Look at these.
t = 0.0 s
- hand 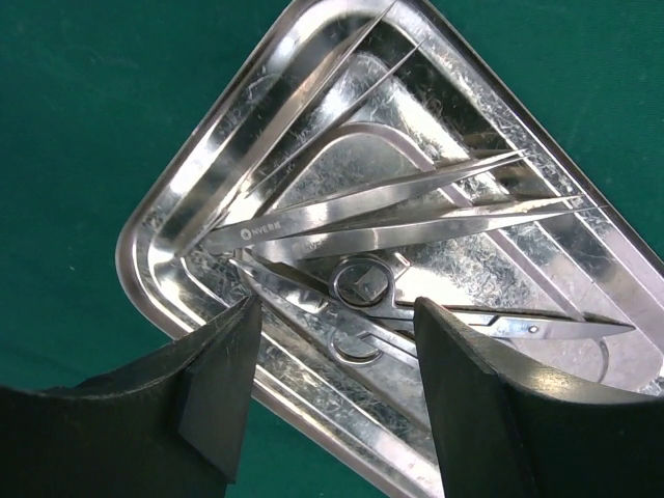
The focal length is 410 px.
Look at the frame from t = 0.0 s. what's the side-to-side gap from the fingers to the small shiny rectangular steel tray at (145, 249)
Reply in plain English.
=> The lateral move that lines the hand up with the small shiny rectangular steel tray at (145, 249) is 8.0 cm to the left.
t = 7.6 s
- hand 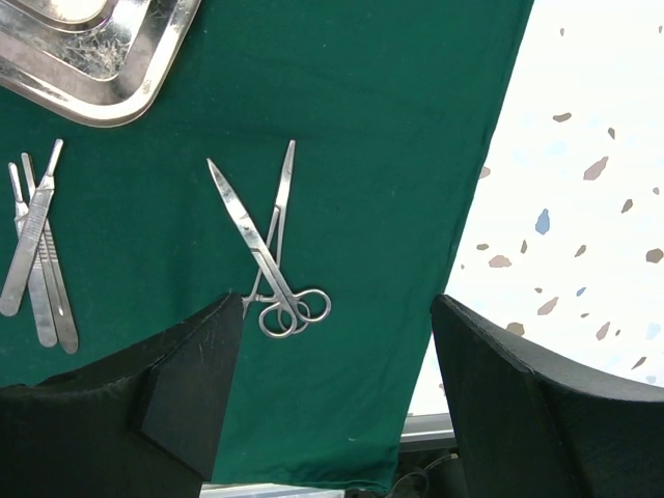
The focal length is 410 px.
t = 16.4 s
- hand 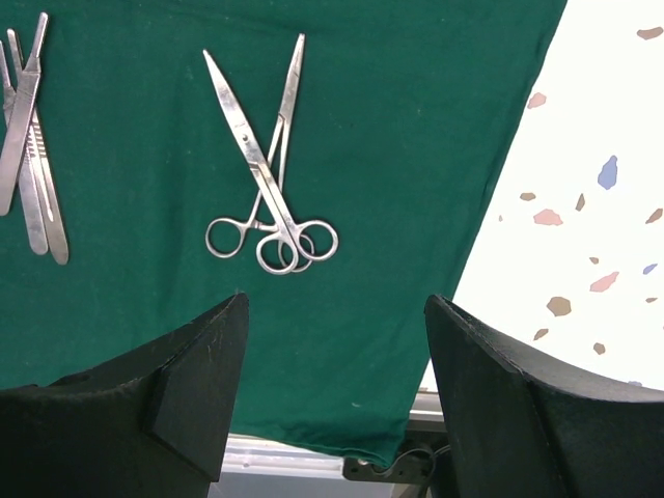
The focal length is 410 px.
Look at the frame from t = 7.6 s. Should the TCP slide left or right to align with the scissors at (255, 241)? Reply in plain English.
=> The lateral correction needed for the scissors at (255, 241) is to the left.
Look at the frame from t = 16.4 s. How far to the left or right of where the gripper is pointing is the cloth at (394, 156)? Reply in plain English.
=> The lateral offset of the cloth at (394, 156) from the gripper fingertips is 3.4 cm to the right.
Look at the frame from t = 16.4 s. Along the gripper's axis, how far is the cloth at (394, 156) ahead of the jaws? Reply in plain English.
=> Measured along the approach axis, the fingertips are short of the cloth at (394, 156) by 11.9 cm.
